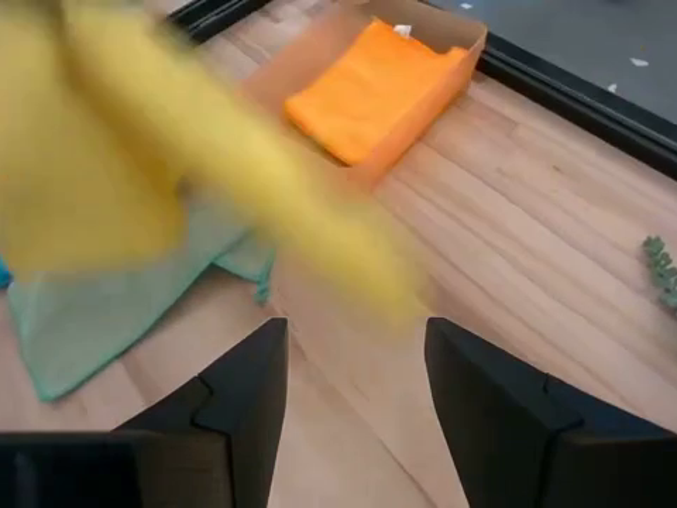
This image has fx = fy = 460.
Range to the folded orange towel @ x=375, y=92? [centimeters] 54.2 cm
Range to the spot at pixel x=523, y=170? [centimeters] 49.2 cm
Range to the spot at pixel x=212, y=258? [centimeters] 45.4 cm
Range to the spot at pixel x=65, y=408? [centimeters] 41.2 cm
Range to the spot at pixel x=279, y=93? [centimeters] 58.7 cm
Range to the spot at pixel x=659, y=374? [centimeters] 37.5 cm
